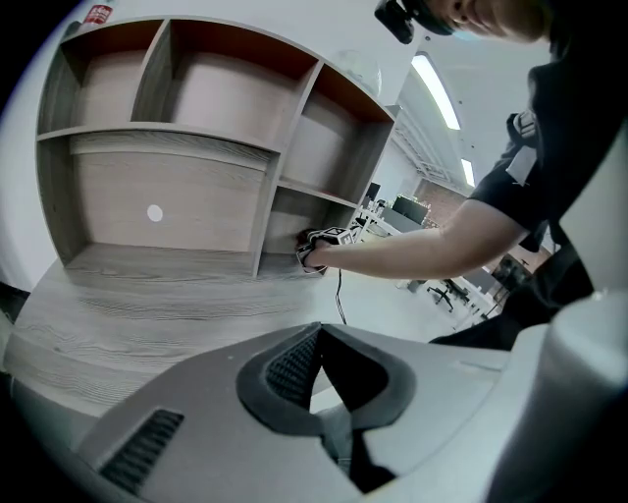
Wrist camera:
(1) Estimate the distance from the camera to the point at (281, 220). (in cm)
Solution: 49.8 cm
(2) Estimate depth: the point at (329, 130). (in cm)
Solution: 38.0 cm
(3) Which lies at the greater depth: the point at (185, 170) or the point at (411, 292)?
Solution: The point at (411, 292)
